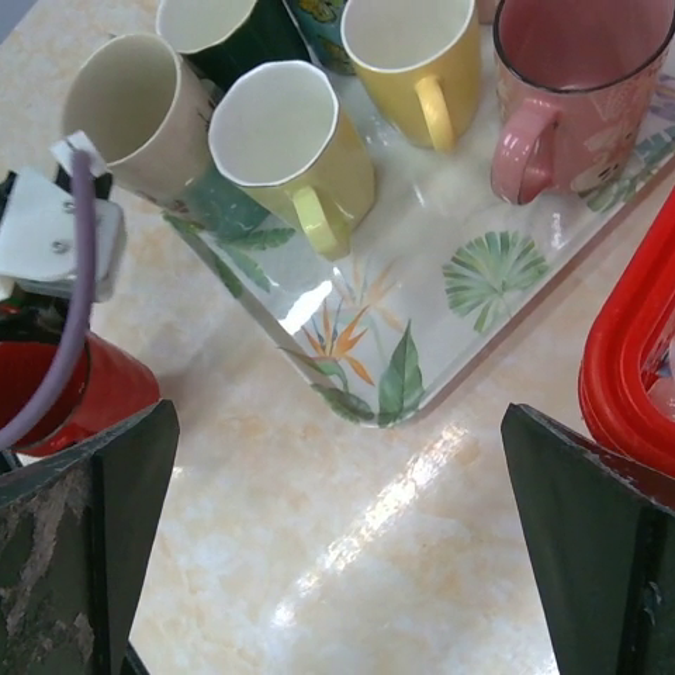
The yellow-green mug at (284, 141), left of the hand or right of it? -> left
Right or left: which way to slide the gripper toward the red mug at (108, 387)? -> left
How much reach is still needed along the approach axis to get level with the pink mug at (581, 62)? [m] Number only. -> 0.24
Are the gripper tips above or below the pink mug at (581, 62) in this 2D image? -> below
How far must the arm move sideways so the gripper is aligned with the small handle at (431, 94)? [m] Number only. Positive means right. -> 0.05
